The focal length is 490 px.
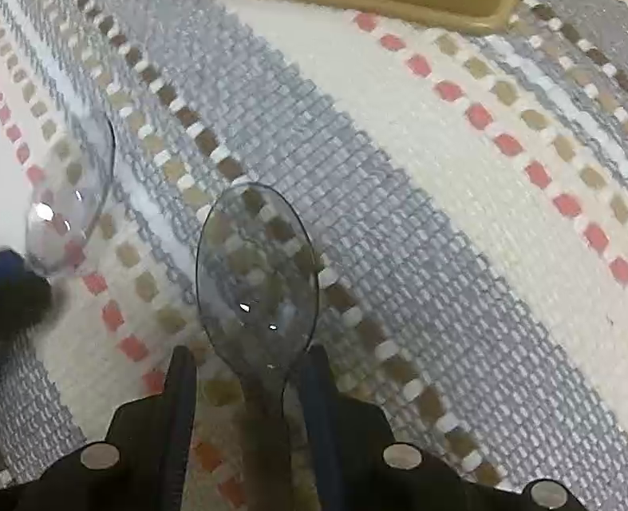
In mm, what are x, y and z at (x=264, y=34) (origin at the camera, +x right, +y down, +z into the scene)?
(-16, -77, 160)

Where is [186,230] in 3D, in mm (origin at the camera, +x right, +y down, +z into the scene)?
(-38, -8, 145)

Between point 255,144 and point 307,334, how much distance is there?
60mm

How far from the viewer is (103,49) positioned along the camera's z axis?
0.168m

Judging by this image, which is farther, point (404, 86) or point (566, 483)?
point (404, 86)

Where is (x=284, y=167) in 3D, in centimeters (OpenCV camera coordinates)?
(-0.9, -2.6, 14.6)

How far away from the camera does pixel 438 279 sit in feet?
0.435

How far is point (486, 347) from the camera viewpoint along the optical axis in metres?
0.126

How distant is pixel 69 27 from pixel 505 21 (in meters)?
0.174

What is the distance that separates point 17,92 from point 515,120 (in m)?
0.190

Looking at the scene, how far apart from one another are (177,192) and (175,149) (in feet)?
0.052

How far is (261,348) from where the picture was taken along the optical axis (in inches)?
5.24

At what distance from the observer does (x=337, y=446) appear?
0.086 meters

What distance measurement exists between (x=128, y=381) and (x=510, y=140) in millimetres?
135

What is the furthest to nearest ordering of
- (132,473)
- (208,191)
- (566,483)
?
(208,191)
(566,483)
(132,473)

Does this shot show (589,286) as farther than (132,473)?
Yes

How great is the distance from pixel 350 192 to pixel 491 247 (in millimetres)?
44

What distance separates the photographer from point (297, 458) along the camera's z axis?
4.89 inches

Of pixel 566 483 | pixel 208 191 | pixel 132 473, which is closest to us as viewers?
pixel 132 473

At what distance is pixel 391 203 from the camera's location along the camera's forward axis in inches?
5.48

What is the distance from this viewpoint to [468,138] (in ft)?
0.464

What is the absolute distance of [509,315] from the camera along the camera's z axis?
128mm

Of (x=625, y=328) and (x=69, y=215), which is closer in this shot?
(x=625, y=328)
